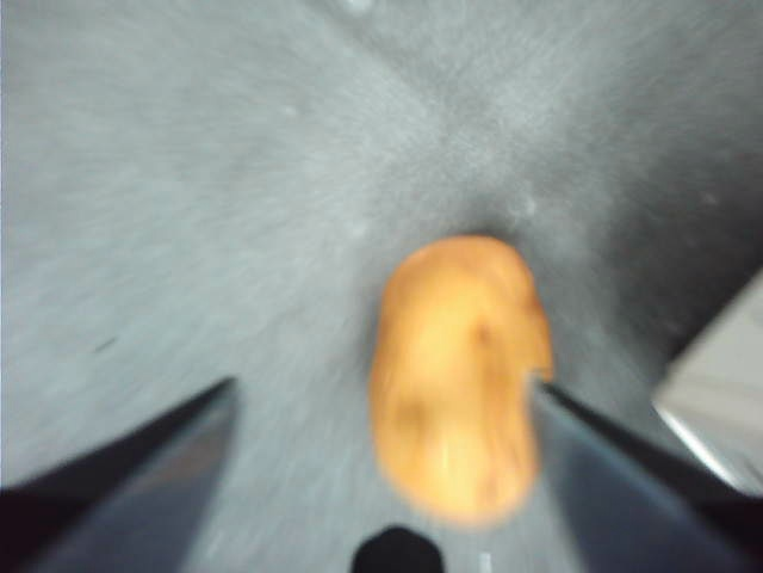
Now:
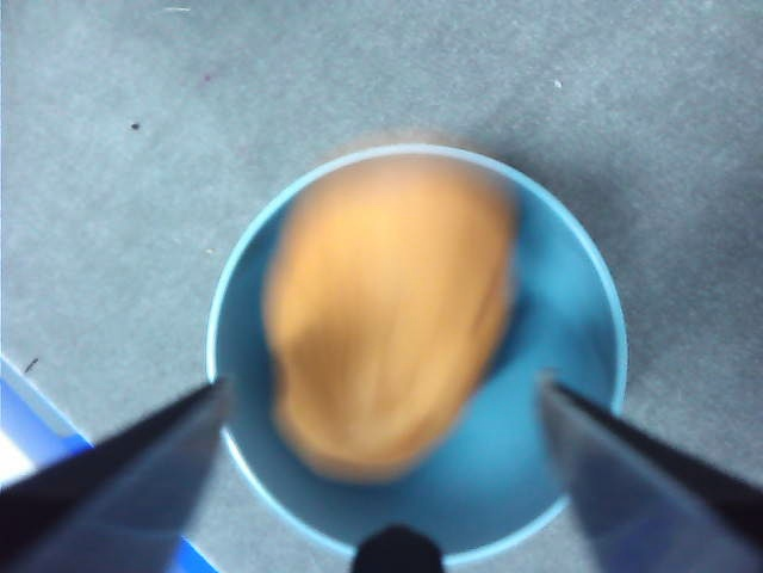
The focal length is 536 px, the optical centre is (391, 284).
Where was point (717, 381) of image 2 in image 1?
out of view
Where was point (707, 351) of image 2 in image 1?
out of view
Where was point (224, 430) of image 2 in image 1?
on the gripper
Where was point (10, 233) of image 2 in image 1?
out of view
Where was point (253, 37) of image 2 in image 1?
out of view
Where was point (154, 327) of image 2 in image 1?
out of view
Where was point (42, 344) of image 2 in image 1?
out of view
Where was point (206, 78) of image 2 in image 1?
out of view
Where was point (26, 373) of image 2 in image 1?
out of view
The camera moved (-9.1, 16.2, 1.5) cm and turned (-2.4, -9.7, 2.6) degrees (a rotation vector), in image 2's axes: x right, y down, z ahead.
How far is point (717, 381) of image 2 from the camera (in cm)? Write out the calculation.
Same point in image 1: out of view, so can't triangulate
Estimated depth ≈ 19.5 cm
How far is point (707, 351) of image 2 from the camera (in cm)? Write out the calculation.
Same point in image 1: out of view, so can't triangulate
Estimated depth ≈ 19.5 cm
